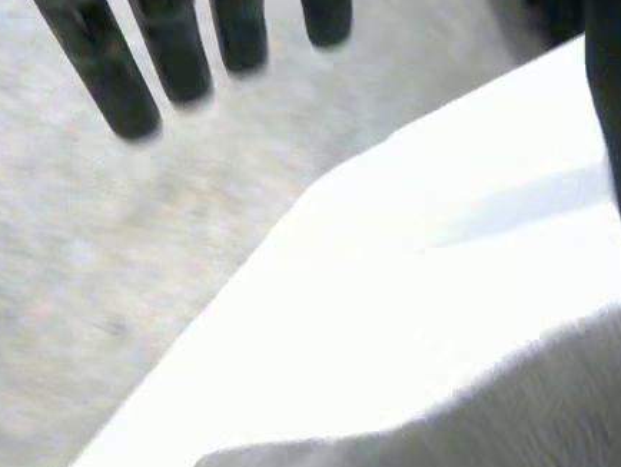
is pixel column 221, row 141 behind pixel column 407, row 92 depth-wise
A: No
B: Yes
Answer: A: No
From this vantage point, how far off is pixel column 272, row 135?
A: 93.7 cm
B: 342.5 cm
C: 144.3 cm
D: 222.3 cm
Answer: A: 93.7 cm
In this image, is pixel column 399, row 5 over 50 cm away from the camera?
A: Yes
B: No
Answer: A: Yes
Distance of pixel column 345, row 108 from the lens?
A: 180.9 cm
B: 106.7 cm
C: 306.6 cm
Answer: B: 106.7 cm
Order pixel column 178, row 115 and pixel column 498, row 72 by distance to the camera: which is closest?
A: pixel column 498, row 72
B: pixel column 178, row 115
Answer: B: pixel column 178, row 115
Please compute the straight-line distance between pixel column 407, row 92 and pixel column 221, row 141.
A: 76.6 cm
B: 50.8 cm
Answer: B: 50.8 cm
